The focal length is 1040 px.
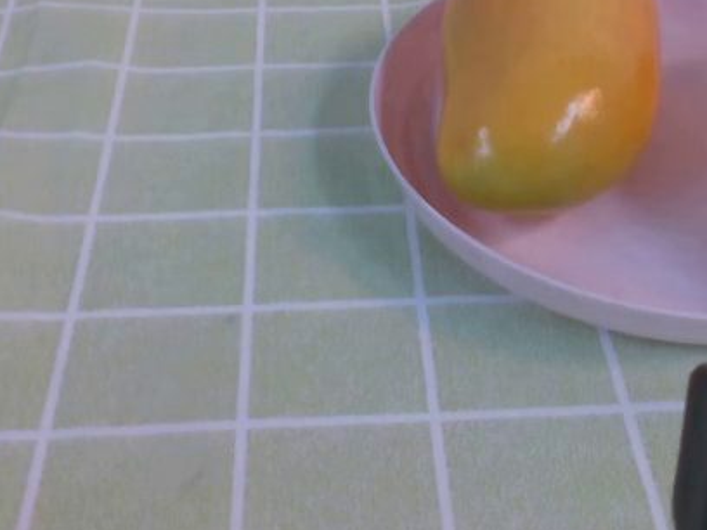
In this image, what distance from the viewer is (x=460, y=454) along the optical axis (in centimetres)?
25.3

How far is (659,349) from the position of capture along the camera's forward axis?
27.5 cm

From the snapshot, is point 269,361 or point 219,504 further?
point 269,361

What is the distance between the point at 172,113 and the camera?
0.354 metres

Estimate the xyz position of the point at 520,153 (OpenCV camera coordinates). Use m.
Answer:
(0.044, -0.029, 0.271)

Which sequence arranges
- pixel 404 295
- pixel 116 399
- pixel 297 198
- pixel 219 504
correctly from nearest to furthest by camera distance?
pixel 219 504 → pixel 116 399 → pixel 404 295 → pixel 297 198

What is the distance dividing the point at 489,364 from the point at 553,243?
4.8cm

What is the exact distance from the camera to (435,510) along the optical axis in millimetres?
242

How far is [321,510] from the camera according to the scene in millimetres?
243

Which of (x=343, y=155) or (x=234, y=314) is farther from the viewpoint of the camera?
(x=343, y=155)

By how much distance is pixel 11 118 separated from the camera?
354 millimetres

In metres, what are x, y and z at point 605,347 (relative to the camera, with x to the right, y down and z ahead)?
(0.066, 0.022, 0.275)

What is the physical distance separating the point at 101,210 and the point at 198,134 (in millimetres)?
45

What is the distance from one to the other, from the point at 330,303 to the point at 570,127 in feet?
0.265

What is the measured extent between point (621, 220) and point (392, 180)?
2.78 inches

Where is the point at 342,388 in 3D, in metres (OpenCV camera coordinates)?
(-0.003, 0.032, 0.268)

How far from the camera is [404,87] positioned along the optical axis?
341mm

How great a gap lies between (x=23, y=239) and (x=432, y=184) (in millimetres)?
122

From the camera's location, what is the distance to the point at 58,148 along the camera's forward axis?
0.342 m

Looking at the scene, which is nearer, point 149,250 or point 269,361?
point 269,361

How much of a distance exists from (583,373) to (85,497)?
126 millimetres

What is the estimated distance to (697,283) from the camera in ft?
0.947

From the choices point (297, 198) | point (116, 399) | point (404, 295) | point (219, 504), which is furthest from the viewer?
point (297, 198)
